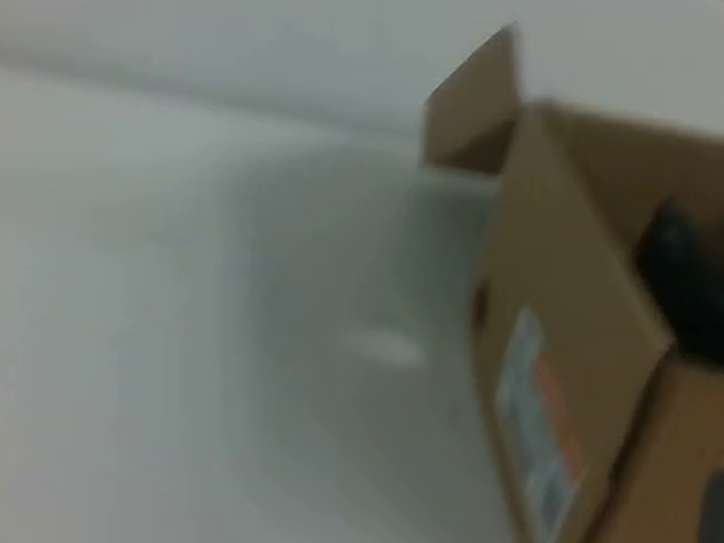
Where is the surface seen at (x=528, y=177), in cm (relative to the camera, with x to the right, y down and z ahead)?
(7.0, -4.0, 52.6)

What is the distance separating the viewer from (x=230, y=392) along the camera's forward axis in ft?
1.696

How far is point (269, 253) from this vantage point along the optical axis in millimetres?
629

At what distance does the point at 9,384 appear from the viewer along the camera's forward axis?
486 millimetres

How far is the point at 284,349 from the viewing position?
1.817 ft

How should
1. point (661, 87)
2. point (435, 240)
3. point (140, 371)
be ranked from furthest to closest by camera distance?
point (661, 87) → point (435, 240) → point (140, 371)

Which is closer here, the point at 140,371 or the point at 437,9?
the point at 140,371

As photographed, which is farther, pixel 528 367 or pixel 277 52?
pixel 277 52

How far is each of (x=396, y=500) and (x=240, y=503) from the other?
6.3 centimetres

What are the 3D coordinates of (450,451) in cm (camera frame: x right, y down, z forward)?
(3.7, 7.5, 51.7)

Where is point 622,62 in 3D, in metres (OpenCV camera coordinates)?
(0.164, -0.132, 0.798)

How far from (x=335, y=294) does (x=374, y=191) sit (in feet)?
0.423

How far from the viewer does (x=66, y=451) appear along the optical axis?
459mm

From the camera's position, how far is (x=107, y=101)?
74.0 cm

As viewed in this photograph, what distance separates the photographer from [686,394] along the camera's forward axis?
369mm

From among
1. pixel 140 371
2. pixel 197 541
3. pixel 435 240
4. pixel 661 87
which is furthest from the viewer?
pixel 661 87

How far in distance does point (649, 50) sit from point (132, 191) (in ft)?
1.139

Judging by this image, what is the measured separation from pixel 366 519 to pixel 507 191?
6.67 inches

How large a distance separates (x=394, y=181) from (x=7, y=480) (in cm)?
36.1

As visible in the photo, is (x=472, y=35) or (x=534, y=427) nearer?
(x=534, y=427)

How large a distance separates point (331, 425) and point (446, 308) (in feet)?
0.429

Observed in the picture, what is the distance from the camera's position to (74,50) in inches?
30.09

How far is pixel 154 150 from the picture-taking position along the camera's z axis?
0.699 m
